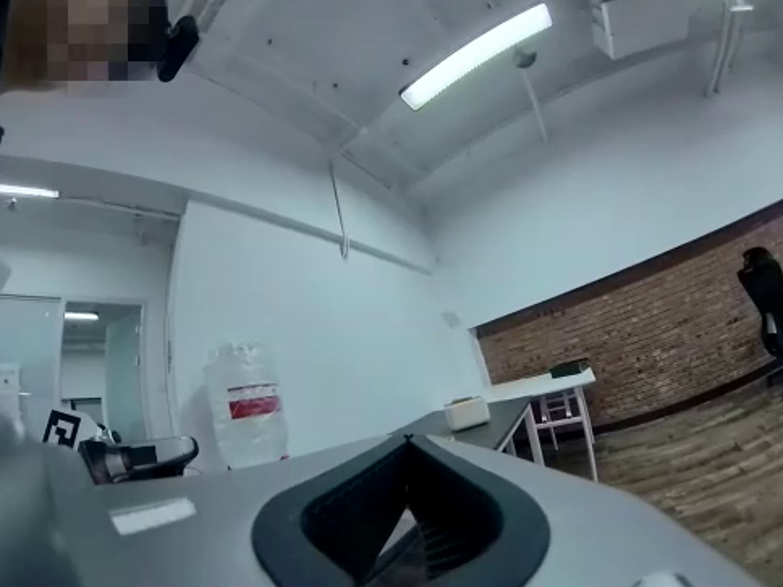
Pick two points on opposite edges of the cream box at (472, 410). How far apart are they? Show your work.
Actual size ≈ 20.5 cm
Edges: (445, 418), (488, 407)
Size in pixels = √((488 − 445)² + (418 − 407)²) = 44 px
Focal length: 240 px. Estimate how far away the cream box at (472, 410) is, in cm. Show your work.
Depth = focal length × actual size ÷ size in pixels = 240 × 20.5 ÷ 44 = 111.8 cm
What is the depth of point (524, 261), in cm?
219.2
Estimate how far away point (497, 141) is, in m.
2.072
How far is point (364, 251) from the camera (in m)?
1.846
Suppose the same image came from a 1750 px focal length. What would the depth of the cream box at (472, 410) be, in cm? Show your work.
Depth = focal length × actual size ÷ size in pixels = 1750 × 20.5 ÷ 44 = 815.3 cm
